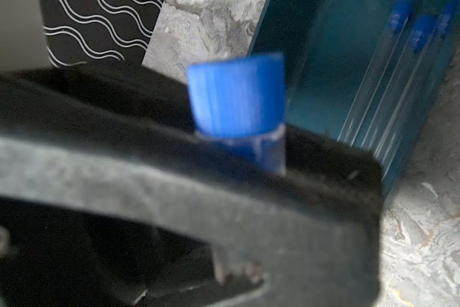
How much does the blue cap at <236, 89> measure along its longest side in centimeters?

1.8 centimeters

